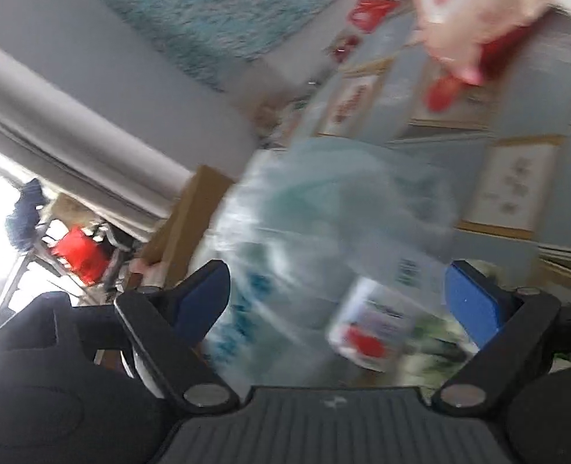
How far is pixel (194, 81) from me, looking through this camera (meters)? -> Approximately 2.122 meters
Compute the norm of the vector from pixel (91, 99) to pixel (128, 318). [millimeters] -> Approximately 1955 millimeters
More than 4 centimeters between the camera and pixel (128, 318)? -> Yep
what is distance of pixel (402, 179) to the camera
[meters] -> Approximately 0.272 meters
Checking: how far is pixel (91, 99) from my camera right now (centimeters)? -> Approximately 175.1 centimeters
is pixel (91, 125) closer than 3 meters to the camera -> Yep
